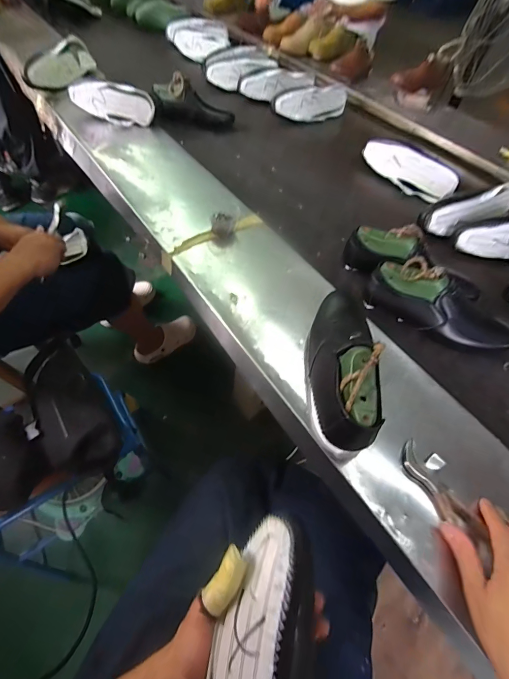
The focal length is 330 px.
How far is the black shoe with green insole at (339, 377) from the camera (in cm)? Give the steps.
Opposite edges: (342, 290), (344, 463)
Physical size ≈ 24.8 cm
Size in pixels = sqrt((344 - 342)^2 + (463 - 290)^2) = 173 px
Distance = focal length * physical size / size in pixels = 330 * 24.8 / 173 = 47.3 cm
